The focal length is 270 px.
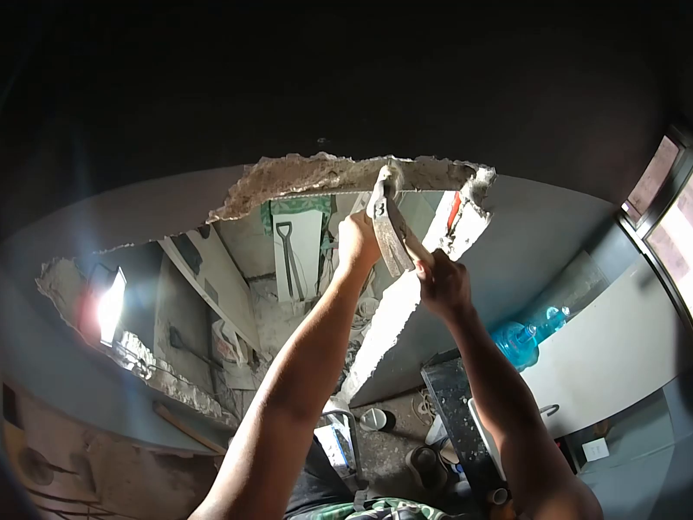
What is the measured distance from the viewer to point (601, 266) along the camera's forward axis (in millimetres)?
961

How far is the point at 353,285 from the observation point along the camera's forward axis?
1.323 feet

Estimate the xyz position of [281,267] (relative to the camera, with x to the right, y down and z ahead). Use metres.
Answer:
(-0.631, 0.072, 2.519)

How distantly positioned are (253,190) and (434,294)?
309 mm

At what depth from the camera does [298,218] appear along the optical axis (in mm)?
2345

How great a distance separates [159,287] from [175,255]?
1.036ft

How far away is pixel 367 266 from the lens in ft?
1.374

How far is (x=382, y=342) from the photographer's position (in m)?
0.988

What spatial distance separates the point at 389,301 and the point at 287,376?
23.57 inches

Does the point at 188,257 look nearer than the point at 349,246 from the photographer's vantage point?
No

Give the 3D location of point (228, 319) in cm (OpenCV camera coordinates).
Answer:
(-93.8, 45.2, 190.8)

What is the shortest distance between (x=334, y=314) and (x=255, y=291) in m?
2.985

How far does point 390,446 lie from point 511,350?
4.996 ft

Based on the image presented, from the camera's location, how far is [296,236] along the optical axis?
2445mm

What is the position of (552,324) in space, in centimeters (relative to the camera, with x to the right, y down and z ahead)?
(124.3, 37.7, 122.6)

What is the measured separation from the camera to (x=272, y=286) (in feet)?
10.268

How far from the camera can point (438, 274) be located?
0.390m

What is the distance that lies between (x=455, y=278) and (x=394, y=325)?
521 millimetres

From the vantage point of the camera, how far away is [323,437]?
92.9 centimetres
